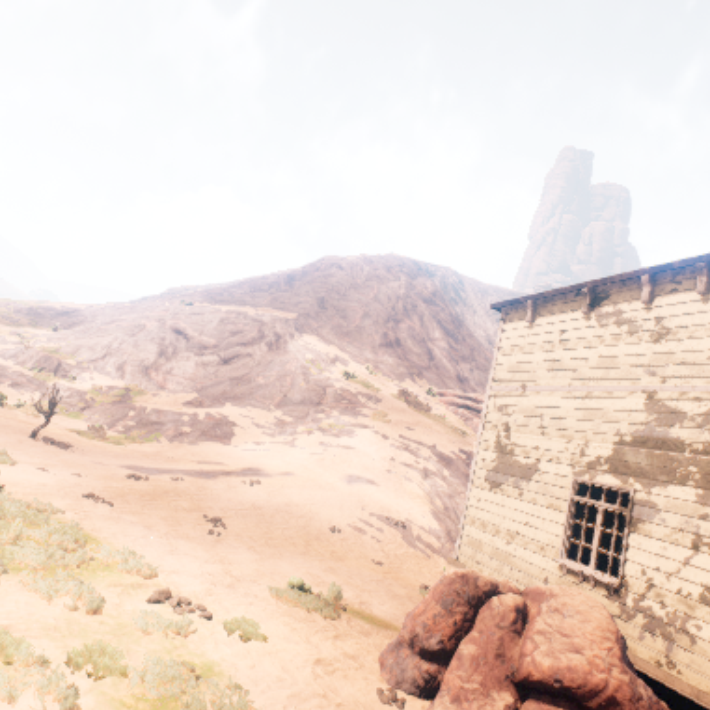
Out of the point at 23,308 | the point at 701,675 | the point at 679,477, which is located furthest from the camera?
the point at 23,308

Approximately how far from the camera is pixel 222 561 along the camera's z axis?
11936 mm

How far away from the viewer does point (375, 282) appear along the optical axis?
57.9m

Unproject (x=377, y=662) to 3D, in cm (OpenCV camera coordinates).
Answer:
(22, 427, 915)

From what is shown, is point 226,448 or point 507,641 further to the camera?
point 226,448

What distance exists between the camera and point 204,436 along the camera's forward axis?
28.3 m

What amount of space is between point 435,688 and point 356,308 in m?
45.1

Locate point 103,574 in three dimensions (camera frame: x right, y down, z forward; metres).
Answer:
(-3.74, 3.19, 8.79)

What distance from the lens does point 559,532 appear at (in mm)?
11935

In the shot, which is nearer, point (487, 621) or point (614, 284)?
point (487, 621)

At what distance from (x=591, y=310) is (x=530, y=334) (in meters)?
1.85

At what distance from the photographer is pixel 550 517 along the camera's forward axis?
482 inches

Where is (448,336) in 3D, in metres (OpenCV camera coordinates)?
(8.32, -2.07, 57.86)

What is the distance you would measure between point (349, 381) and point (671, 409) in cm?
2763

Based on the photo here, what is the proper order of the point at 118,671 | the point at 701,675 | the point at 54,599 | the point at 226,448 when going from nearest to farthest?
the point at 118,671 → the point at 54,599 → the point at 701,675 → the point at 226,448

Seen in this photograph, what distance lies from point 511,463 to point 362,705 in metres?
7.26

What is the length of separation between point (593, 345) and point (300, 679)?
8.17 meters

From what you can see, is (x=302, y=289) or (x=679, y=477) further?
(x=302, y=289)

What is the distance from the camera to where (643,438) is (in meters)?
10.8

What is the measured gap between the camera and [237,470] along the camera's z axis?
72.8ft

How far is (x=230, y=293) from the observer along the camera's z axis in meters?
56.2

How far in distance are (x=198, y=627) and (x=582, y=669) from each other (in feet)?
15.1

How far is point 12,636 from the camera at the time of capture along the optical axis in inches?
232
